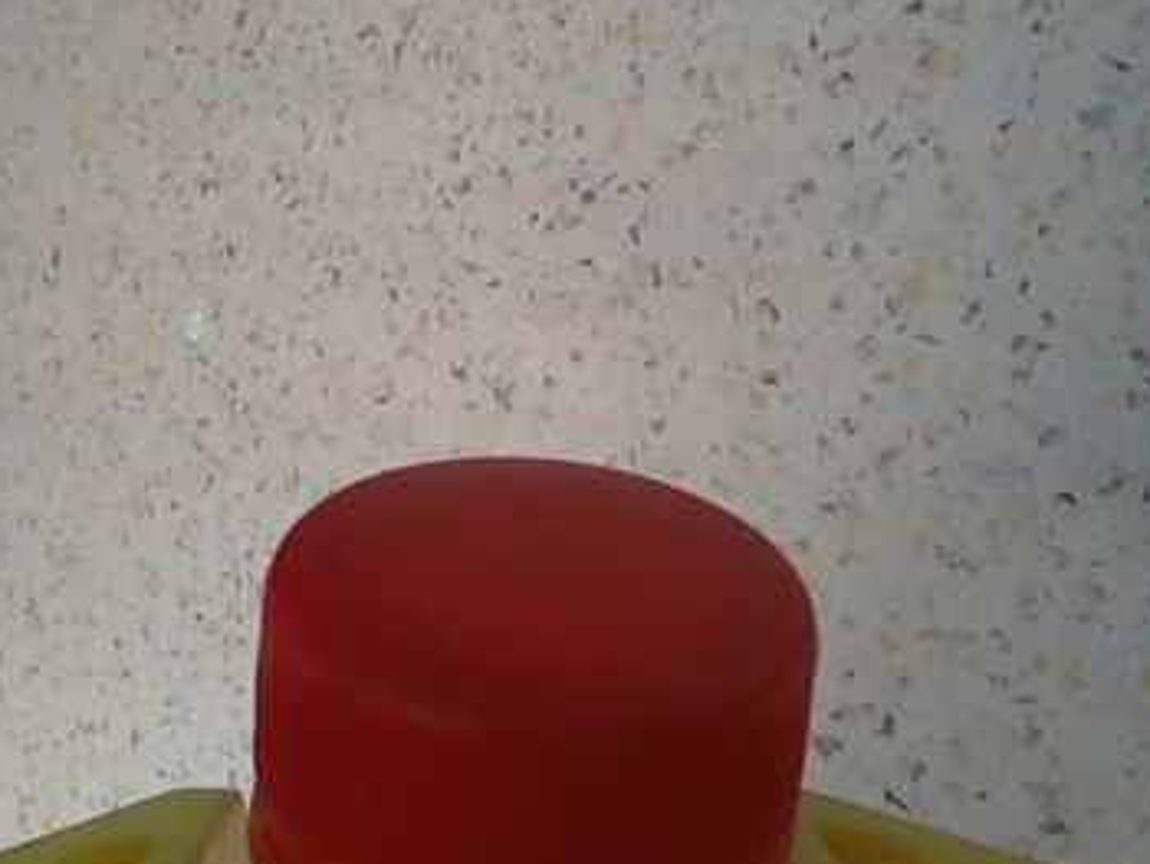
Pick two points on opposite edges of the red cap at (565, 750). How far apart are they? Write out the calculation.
Physical size ≈ 2.7 cm
Opposite edges: (257, 724), (800, 770)
Apparent size = sqrt((800 - 257)^2 + (770 - 724)^2) = 545 px
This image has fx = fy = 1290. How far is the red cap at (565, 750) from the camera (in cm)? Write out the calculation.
Depth = focal length * physical size / apparent size = 1290 * 2.7 / 545 = 6.4 cm
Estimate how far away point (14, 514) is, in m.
0.336
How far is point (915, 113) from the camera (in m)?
0.187
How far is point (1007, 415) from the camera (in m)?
0.174
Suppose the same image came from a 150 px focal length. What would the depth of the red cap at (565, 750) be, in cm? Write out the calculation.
Depth = focal length * physical size / apparent size = 150 * 2.7 / 545 = 0.7 cm
